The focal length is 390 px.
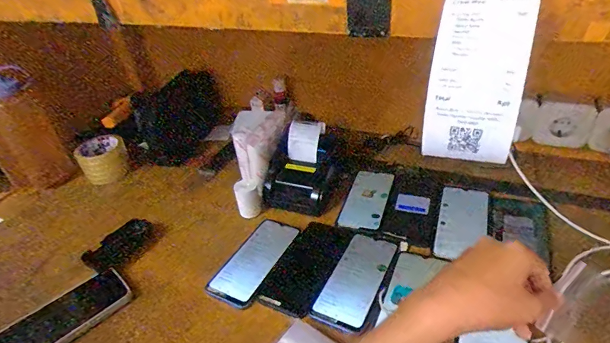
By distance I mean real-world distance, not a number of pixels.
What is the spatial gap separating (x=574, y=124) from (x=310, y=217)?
0.469 metres

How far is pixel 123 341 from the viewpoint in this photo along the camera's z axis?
1.691 feet

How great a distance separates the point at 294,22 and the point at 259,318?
0.380 m

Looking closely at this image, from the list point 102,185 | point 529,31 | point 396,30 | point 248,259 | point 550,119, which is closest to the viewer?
point 529,31

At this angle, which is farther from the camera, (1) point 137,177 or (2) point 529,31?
(1) point 137,177

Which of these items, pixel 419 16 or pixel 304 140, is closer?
pixel 419 16

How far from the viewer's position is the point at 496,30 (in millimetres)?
246

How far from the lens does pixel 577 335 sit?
43.7cm

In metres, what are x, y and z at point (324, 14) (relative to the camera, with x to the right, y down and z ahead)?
(0.017, -0.131, 0.323)

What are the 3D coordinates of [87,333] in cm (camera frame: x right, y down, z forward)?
(-29.0, 21.6, 51.5)

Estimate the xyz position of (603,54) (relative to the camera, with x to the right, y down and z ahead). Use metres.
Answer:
(0.458, -0.179, 0.591)

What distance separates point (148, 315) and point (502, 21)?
54.2cm

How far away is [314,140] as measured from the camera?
0.703 metres

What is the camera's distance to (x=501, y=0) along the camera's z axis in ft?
0.817

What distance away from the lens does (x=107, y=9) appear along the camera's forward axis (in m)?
0.416

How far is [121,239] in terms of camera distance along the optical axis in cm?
64.3

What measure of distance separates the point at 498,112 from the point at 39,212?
822 millimetres

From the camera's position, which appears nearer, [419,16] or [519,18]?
[519,18]

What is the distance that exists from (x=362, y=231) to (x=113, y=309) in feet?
1.240

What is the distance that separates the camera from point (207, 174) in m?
0.809

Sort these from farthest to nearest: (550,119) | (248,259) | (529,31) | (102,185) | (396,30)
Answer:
(102,185) > (550,119) > (248,259) > (396,30) > (529,31)

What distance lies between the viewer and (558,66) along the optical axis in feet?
2.029

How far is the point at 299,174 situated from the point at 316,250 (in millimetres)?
162
